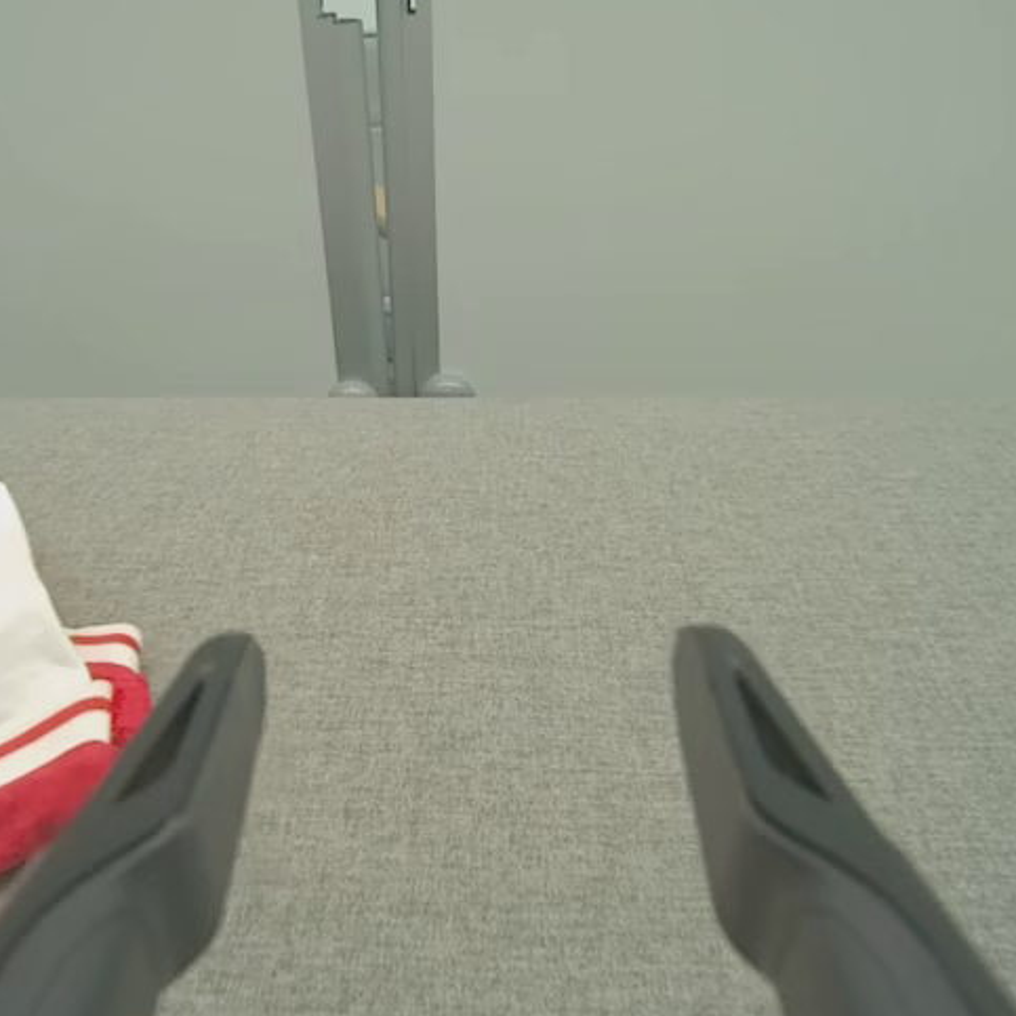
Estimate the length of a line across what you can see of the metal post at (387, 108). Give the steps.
True size ~ 7.7 cm
Opposite edges: (310, 115), (433, 105)
Apparent size = sqrt((433 - 310)**2 + (115 - 105)**2) = 123 px
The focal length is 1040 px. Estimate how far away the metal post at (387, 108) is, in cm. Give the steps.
Distance = focal length * true size / apparent size = 1040 * 7.7 / 123 = 65.1 cm
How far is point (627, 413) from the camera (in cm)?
40.2
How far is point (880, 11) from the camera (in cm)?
59.7
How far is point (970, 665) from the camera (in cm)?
25.9
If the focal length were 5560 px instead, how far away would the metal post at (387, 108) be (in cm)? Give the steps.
Distance = focal length * true size / apparent size = 5560 * 7.7 / 123 = 348.1 cm
